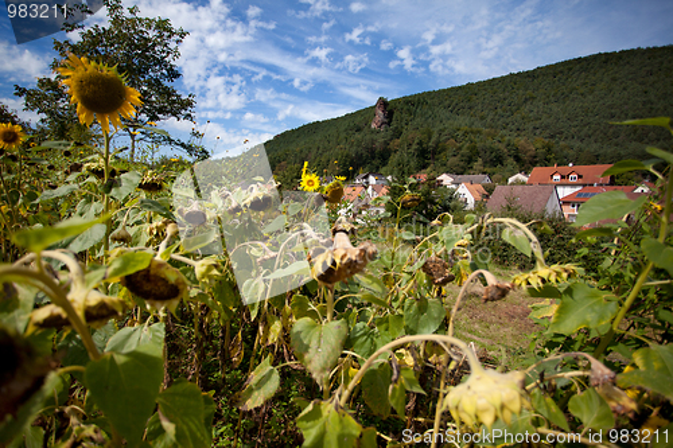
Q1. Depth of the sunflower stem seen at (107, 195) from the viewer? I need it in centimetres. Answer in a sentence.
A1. The depth is 128.6 cm.

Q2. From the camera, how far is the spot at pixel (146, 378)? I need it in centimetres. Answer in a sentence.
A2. The camera is 85.9 cm from the spot at pixel (146, 378).

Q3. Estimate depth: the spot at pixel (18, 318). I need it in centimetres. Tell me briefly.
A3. Somewhere near 84.3 cm.

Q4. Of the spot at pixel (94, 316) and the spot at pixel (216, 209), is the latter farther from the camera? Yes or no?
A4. Yes.

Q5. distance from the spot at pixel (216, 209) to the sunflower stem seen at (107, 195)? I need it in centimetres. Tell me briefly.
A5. Close to 38.9 cm.

